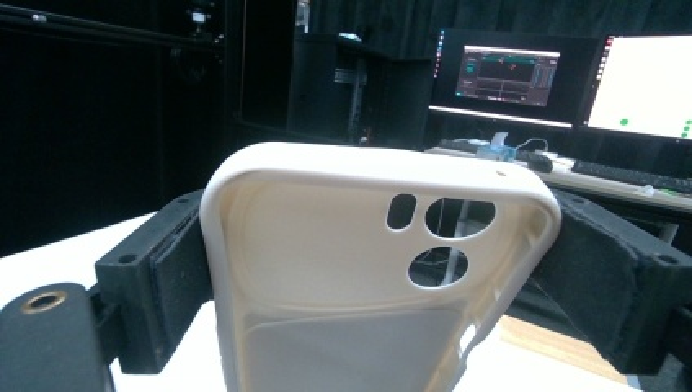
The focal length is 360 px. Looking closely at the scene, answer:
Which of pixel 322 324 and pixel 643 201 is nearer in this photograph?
pixel 322 324

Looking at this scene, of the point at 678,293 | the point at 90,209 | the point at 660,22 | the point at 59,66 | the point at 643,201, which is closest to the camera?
the point at 678,293

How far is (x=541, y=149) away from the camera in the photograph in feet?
5.27

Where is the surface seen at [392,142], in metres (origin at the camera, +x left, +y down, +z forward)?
(-0.282, -0.314, 2.111)

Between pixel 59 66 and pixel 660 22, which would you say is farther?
pixel 660 22

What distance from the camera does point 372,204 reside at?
0.263 feet

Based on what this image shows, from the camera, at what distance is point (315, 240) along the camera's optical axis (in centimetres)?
8.3

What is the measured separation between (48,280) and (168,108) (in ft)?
3.86

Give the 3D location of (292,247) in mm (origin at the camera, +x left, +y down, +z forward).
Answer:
(12, 12, 83)

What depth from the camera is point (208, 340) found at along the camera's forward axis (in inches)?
15.52

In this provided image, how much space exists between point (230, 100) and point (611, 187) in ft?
4.89

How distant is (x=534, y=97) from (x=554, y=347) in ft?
4.32

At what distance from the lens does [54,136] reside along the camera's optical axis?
1.13 metres

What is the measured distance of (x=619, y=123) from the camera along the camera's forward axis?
4.448ft

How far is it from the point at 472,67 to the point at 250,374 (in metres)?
1.69

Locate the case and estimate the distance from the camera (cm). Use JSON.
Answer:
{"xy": [327, 244], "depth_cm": 8.4}

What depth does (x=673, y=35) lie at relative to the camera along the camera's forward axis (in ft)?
3.99

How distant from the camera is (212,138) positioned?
5.519 feet
